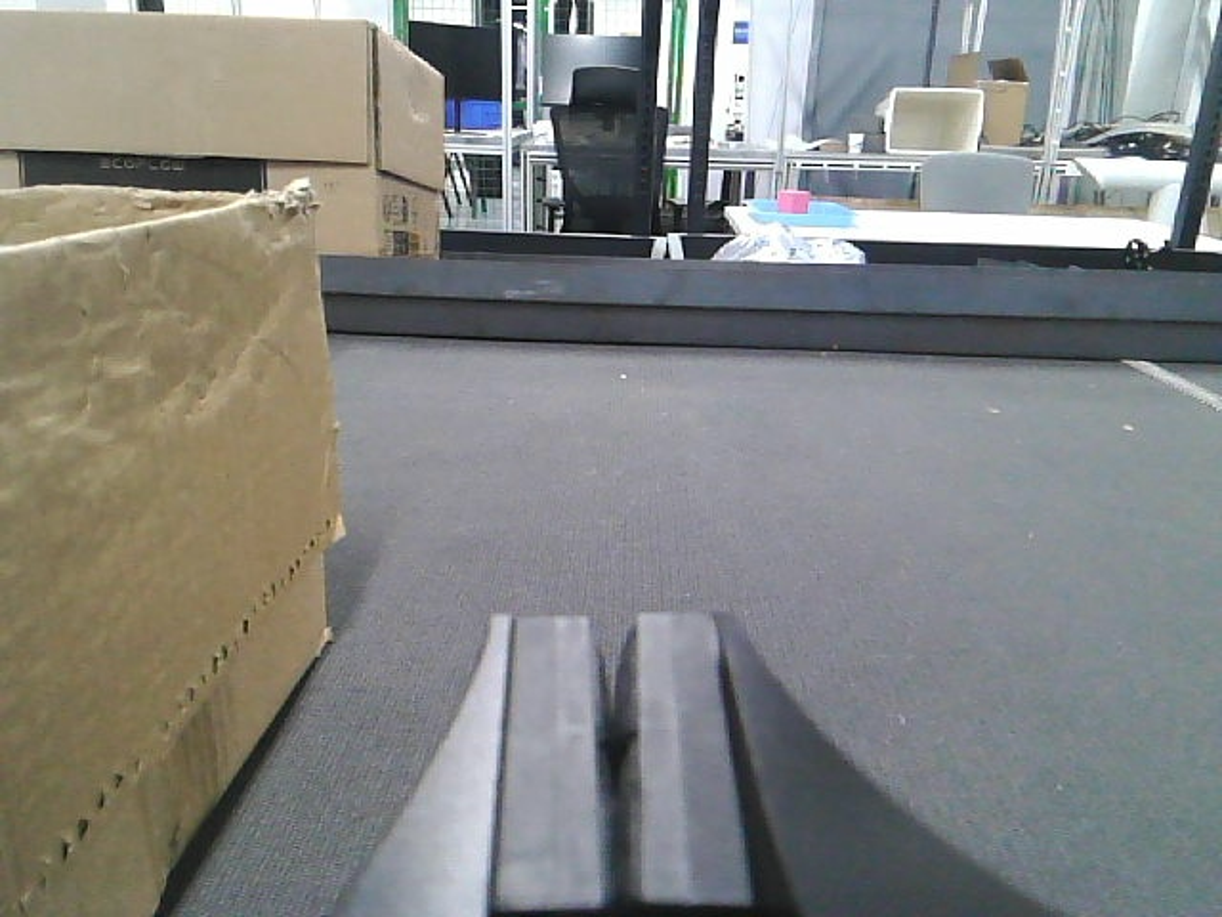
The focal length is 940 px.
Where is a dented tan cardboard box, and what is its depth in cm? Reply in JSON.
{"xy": [153, 495], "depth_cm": 25.5}
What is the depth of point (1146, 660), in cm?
42.1
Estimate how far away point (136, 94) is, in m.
0.920
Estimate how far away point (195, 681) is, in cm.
28.7
